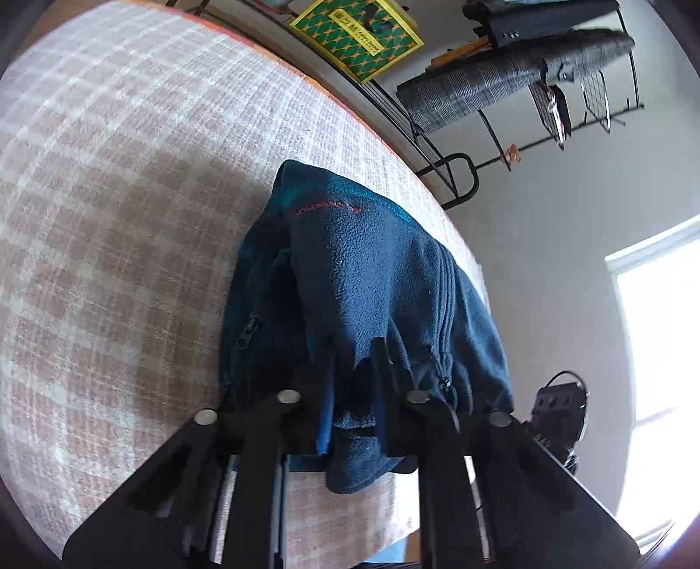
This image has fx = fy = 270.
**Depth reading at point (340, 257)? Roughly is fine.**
13 cm

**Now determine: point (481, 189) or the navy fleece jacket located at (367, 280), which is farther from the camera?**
point (481, 189)

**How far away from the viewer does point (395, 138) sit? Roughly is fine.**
136 cm

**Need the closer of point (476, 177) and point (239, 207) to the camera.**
point (239, 207)

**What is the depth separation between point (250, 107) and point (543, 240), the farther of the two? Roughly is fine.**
92 cm

